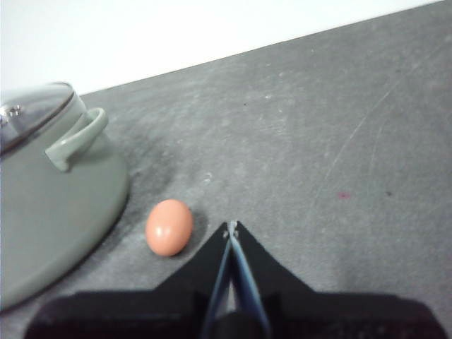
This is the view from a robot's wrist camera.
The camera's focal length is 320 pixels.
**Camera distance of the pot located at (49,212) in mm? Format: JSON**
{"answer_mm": 279}

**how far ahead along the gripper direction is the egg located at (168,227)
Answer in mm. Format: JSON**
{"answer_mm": 131}

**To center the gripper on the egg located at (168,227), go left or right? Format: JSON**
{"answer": "left"}

